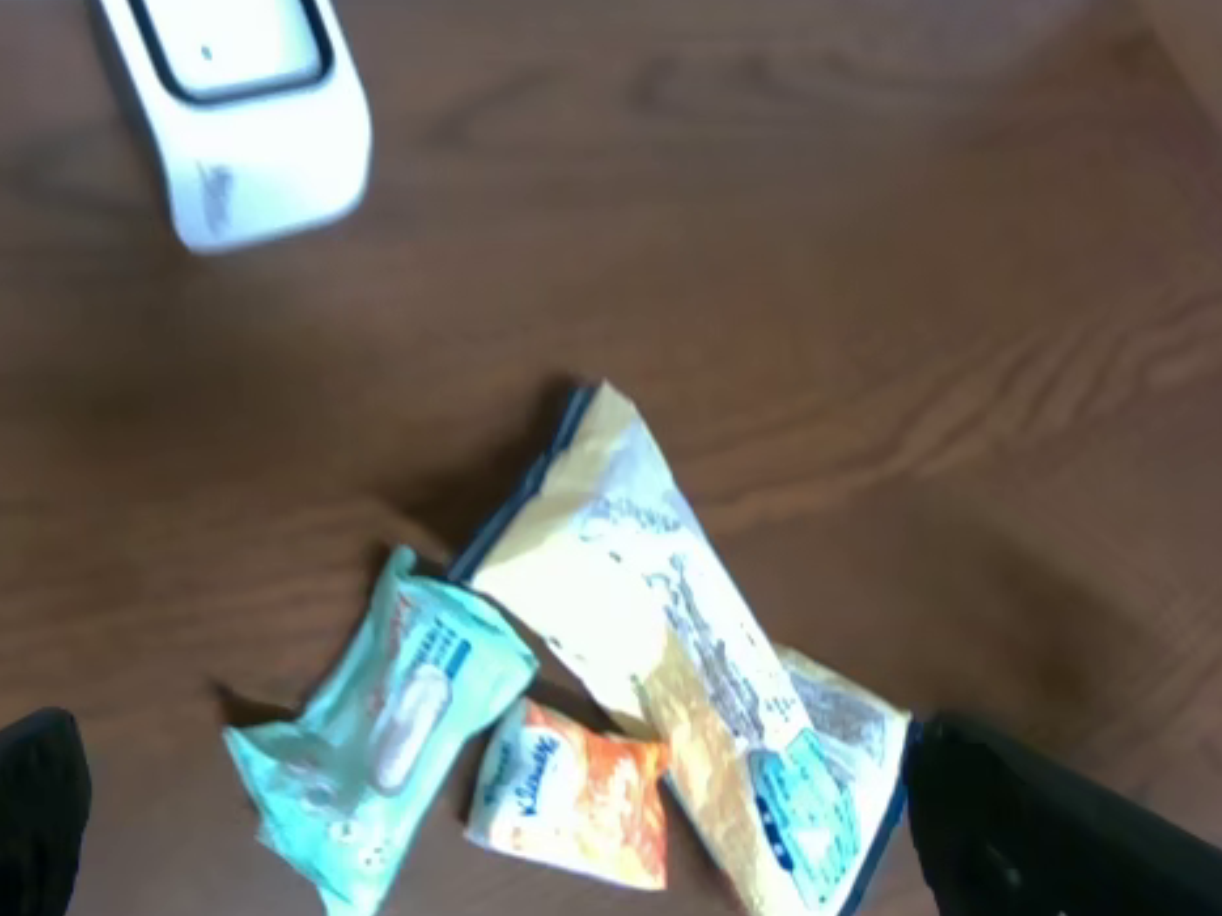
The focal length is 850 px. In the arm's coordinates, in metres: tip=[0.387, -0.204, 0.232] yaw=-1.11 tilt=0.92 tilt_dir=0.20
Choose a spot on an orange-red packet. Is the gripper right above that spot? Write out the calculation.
Orange-red packet: at (569, 810)
Going straight down, the gripper lands at: (280, 813)
Error right in the picture ≈ 0.096 m
Error up in the picture ≈ 0.003 m
Picture right, in the arm's axes = (cos(yaw), sin(yaw)) = (cos(-1.11), sin(-1.11)) = (0.445, -0.896)
Picture up, in the arm's axes = (-sin(yaw), cos(yaw)) = (0.896, 0.445)
Move = error right × picture right + error up × picture up = 0.096 × (0.445, -0.896) + 0.003 × (0.896, 0.445) = (0.045, -0.085) m
Goal = tip + move = (0.387, -0.204) + (0.045, -0.085) = (0.432, -0.289) m
Length of the move = √(0.045² + (-0.085)²) = 0.096 m
Lined up (within 0.02 m)? 0.096 ≥ 0.02, so no
